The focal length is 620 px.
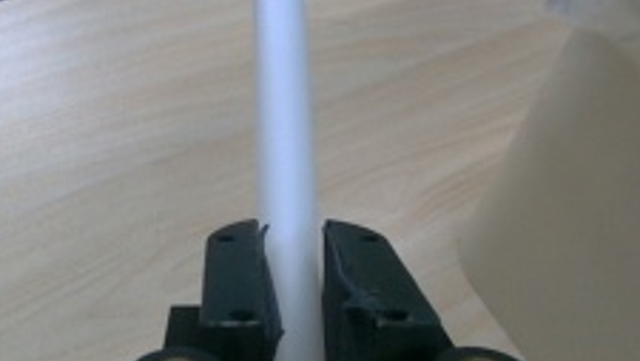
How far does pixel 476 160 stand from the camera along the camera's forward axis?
0.846 feet

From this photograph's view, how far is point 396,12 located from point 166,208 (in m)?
0.154

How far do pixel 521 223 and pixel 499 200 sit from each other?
12 millimetres

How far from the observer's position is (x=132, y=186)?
22.6cm

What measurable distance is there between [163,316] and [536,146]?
124 mm

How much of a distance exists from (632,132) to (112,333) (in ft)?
0.506

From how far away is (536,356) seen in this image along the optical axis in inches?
7.99

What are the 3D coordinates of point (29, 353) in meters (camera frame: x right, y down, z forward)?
(-0.092, 0.055, 0.182)

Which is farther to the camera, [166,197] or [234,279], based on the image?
[166,197]

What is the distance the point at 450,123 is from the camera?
269mm

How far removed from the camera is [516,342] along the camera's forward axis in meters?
0.210

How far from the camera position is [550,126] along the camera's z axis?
6.65 inches

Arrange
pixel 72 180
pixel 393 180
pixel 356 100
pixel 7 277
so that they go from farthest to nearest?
pixel 356 100 → pixel 393 180 → pixel 72 180 → pixel 7 277

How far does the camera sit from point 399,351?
0.246ft

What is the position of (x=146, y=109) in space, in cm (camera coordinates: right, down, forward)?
(-7.1, -2.9, 25.0)

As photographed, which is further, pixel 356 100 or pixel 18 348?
pixel 356 100

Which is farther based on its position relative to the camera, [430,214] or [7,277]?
[430,214]

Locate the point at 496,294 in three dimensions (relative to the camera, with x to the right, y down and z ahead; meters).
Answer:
(0.058, 0.038, 0.211)

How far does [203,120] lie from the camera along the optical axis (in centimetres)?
25.1

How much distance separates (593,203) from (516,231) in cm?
3.4

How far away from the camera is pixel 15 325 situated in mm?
187

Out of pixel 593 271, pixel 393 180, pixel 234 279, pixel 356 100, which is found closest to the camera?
pixel 234 279

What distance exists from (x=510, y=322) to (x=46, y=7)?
0.239 m
